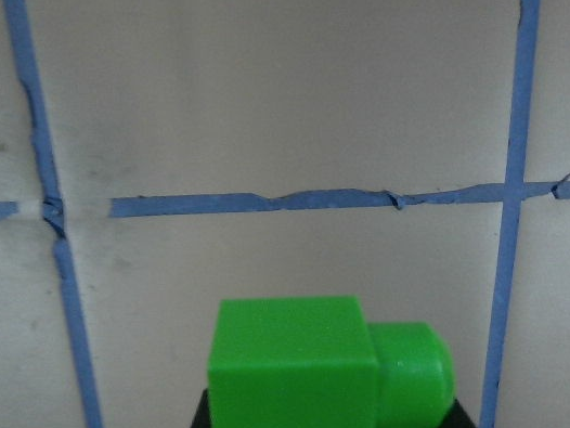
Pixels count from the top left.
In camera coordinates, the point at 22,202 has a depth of 25.4 centimetres.
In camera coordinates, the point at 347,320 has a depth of 12.7 centimetres.
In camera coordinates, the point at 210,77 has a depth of 24.1 centimetres.
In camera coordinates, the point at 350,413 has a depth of 11.4 centimetres.
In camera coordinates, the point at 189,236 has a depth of 26.3 centimetres.
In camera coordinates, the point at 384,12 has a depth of 23.6 centimetres.
